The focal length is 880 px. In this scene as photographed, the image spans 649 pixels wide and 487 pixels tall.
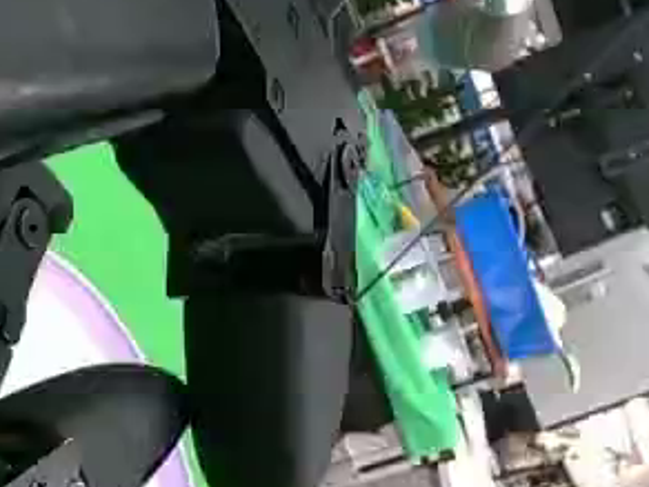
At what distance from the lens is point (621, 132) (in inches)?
99.68

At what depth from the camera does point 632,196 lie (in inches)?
97.77

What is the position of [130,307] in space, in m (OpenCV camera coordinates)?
(-0.111, 0.037, 0.492)

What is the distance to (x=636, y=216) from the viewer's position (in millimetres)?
2470

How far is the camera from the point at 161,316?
535 millimetres

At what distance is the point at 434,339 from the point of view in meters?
1.173

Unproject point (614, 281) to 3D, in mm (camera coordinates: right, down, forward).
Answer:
(554, 77, 1750)

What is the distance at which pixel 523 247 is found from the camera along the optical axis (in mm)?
1232

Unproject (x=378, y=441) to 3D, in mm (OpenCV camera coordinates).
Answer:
(70, 263, 1154)

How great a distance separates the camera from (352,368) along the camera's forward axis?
3.641 ft

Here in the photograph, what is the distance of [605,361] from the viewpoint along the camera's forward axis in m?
1.560

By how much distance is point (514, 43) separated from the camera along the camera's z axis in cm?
176.1

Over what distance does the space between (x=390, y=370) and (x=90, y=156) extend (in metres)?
0.654
